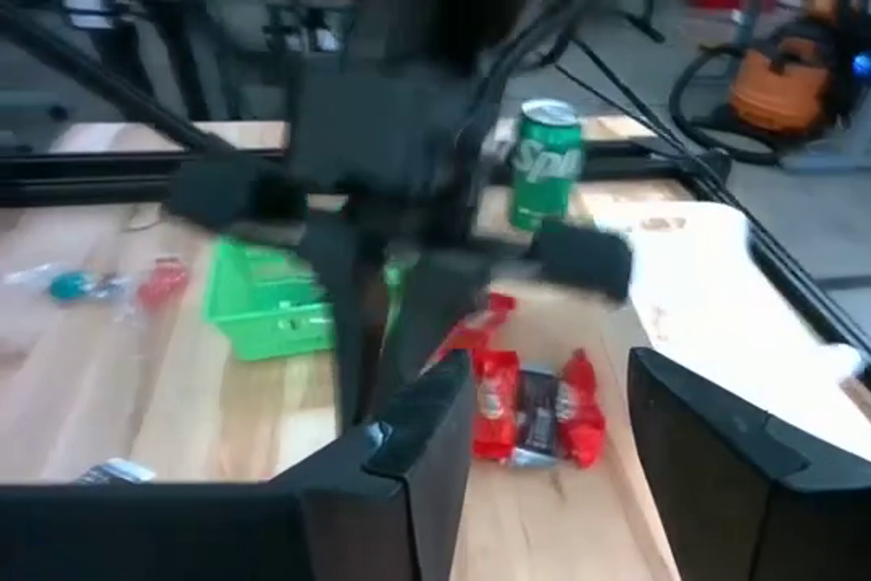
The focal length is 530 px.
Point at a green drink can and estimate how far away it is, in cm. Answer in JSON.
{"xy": [550, 146], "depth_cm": 46.9}
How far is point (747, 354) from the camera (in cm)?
43.4
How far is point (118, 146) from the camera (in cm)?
58.5
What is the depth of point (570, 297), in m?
0.473
